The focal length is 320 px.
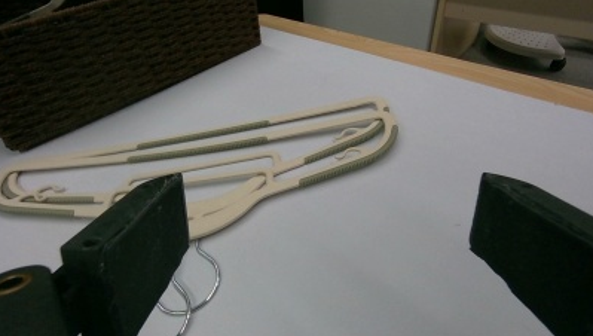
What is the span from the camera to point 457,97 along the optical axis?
37.3 cm

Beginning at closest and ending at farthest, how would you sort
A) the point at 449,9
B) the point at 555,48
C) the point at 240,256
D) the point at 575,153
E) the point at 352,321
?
the point at 352,321 < the point at 240,256 < the point at 575,153 < the point at 449,9 < the point at 555,48

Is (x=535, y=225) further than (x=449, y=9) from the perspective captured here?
No

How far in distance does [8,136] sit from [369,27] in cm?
147.4

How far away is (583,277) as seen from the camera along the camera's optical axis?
0.062m

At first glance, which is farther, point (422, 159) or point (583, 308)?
point (422, 159)

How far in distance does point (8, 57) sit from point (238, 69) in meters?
0.257

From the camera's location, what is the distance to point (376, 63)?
45.5 centimetres

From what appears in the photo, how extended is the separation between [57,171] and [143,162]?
9.2 cm

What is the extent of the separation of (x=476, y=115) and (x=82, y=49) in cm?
44.1

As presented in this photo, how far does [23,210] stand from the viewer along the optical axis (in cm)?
29.7

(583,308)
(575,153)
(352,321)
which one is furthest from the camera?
(575,153)

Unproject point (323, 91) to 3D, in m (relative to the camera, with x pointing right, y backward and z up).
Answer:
(0.034, -0.411, 0.098)

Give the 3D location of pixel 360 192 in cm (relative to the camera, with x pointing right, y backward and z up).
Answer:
(5.5, -27.8, -2.1)

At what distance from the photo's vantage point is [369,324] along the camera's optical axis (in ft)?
0.649

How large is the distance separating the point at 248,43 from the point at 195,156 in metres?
0.264

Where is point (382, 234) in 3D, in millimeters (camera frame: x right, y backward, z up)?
(66, -245, -50)

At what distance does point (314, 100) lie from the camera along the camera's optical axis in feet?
1.302

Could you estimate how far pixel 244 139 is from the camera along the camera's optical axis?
1.156 ft

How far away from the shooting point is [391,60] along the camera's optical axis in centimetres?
49.5

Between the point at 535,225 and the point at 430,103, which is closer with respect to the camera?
the point at 535,225

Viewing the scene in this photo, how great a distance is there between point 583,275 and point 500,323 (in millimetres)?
161

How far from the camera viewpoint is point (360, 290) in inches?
8.43
